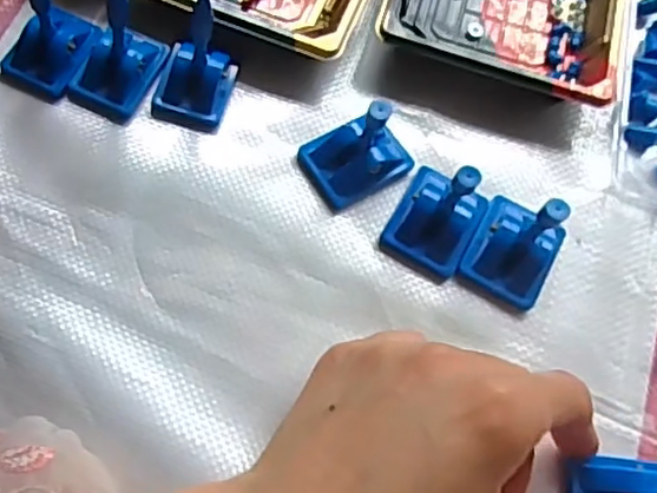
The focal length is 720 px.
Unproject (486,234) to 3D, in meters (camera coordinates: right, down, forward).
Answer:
(0.065, -0.006, 0.327)

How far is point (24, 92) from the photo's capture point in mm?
321

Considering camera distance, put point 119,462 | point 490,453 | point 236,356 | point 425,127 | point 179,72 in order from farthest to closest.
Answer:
point 425,127 > point 179,72 > point 236,356 > point 119,462 > point 490,453

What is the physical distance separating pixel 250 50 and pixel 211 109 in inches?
1.61

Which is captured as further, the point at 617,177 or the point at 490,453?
the point at 617,177

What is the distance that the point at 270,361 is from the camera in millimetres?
296

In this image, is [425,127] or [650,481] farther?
[425,127]

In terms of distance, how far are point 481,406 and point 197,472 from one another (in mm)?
107

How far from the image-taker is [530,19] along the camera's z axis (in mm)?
394

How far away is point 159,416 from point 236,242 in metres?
0.082

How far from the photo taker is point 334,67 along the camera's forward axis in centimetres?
36.0

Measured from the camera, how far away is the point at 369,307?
0.314 meters

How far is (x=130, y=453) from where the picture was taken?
268mm

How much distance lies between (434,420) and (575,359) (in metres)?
0.110

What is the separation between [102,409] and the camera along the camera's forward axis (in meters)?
0.272

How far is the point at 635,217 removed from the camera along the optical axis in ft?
1.171

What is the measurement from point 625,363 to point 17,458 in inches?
9.68

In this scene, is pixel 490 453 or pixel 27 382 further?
pixel 27 382

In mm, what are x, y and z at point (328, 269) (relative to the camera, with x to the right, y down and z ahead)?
(-1, 10, 317)

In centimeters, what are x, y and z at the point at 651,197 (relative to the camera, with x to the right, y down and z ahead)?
(14.3, -2.3, 36.3)

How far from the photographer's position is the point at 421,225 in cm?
32.3

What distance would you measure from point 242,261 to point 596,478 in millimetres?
158

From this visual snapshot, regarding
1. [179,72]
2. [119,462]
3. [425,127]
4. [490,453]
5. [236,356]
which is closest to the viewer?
[490,453]
